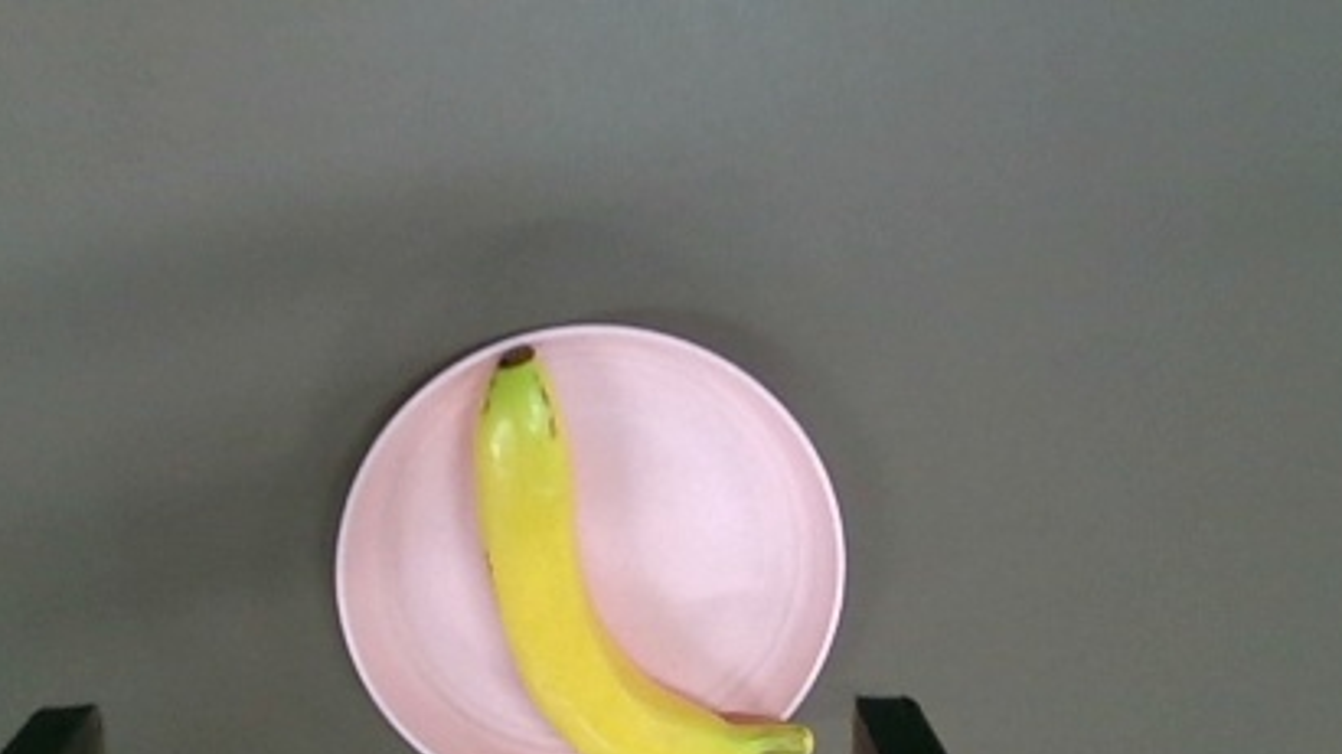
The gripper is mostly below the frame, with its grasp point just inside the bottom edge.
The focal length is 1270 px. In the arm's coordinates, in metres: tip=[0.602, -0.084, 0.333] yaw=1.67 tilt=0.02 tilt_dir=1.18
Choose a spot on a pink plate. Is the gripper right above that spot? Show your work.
Pink plate: pixel (432, 618)
Where the gripper would land: (512, 309)
Gap right in the picture ≈ -0.033 m
Gap up in the picture ≈ -0.124 m
Picture right, in the arm's axes = (cos(yaw), sin(yaw)) = (cos(1.67), sin(1.67)) = (-0.099, 0.995)
Picture up, in the arm's axes = (-sin(yaw), cos(yaw)) = (-0.995, -0.099)
Move = gap right × picture right + gap up × picture up = -0.033 × (-0.099, 0.995) + (-0.124) × (-0.995, -0.099) = (0.127, -0.021) m
Goal = tip + move = (0.602, -0.084) + (0.127, -0.021) = (0.729, -0.105) m
Length of the move = √(0.127² + (-0.021)²) = 0.129 m
Lined up (within 0.02 m)? 0.129 ≥ 0.02, so no
